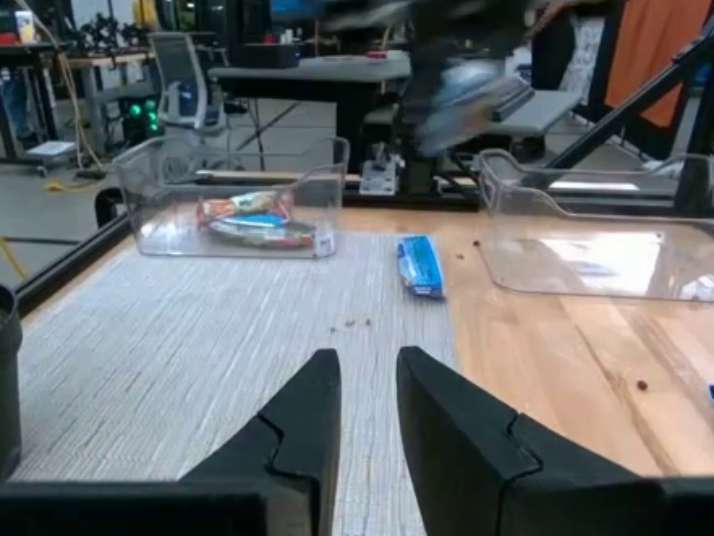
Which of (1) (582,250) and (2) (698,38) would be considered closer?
(1) (582,250)

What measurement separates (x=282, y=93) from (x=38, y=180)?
10.532 ft

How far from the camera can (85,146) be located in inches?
140.54

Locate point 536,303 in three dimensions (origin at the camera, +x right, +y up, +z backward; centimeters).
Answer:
(16.6, -3.3, -50.3)

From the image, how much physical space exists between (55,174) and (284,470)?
13.910 ft

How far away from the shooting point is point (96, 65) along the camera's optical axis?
349.6cm

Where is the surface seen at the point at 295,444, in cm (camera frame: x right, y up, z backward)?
(-0.8, -2.2, -6.6)

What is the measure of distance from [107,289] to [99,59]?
144.15 inches

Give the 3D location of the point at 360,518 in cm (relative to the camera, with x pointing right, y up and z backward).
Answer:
(0.1, -13.2, -27.4)

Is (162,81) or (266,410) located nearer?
(266,410)

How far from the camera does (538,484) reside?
5.7cm

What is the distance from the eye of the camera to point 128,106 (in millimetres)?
3789

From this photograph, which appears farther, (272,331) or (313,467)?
(272,331)

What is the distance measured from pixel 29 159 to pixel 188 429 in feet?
12.900

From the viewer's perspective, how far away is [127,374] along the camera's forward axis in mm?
376

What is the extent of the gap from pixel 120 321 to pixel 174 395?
0.124 metres

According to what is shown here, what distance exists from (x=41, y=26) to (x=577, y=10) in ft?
13.177

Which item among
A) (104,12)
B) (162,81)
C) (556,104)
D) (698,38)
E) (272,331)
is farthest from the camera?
(104,12)

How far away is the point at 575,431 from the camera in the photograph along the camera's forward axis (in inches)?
13.56

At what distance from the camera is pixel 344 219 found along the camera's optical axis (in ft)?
2.300

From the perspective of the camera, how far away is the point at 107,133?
373.7cm

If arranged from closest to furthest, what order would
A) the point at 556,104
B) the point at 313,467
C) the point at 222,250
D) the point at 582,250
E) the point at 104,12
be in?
the point at 313,467 → the point at 582,250 → the point at 222,250 → the point at 556,104 → the point at 104,12

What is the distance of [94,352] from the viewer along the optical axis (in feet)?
1.311
